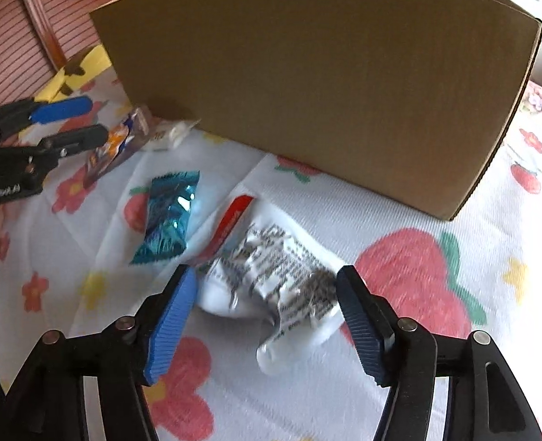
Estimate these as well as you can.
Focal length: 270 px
Please tell me the depth of pixel x=138, y=348 as seen from the camera. Use m. Just the number. 0.066
Pixel x=122, y=301 — depth? Use m. Just the number. 0.133
For this image, determine the depth of pixel x=184, y=230. Use m. Just the number. 0.145
How far away from the viewer does pixel x=455, y=22 sit? Use m. Just the number. 0.057
